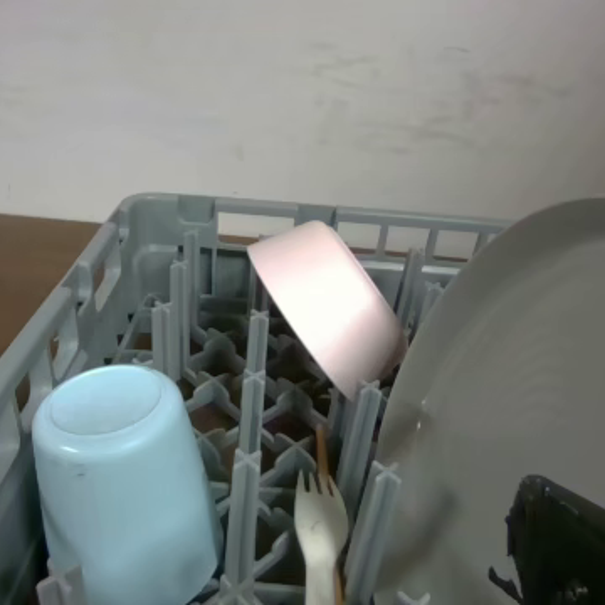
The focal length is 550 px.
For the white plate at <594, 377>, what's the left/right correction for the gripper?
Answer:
right 13 centimetres
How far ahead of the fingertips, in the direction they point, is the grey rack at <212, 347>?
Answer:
approximately 27 centimetres
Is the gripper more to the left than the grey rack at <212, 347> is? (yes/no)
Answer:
no
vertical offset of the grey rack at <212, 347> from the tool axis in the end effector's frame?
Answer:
down 12 centimetres
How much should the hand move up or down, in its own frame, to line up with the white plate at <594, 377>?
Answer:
down 4 centimetres
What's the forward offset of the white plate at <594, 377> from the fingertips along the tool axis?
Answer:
approximately 10 centimetres
